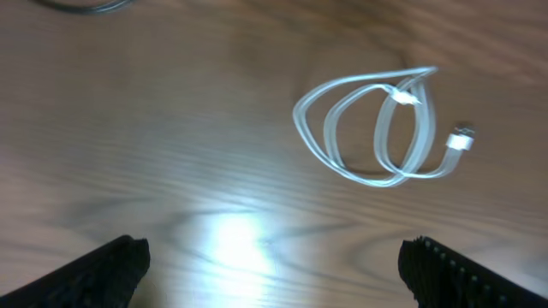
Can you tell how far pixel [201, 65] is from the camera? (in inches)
9.9in

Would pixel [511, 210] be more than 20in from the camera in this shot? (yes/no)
no

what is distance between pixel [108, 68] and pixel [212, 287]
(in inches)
9.7in

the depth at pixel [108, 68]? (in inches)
9.6in

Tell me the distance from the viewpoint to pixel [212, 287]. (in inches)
12.2in

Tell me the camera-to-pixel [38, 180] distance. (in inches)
10.3in

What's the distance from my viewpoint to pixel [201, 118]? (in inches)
10.3in

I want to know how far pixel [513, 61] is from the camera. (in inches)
11.0in

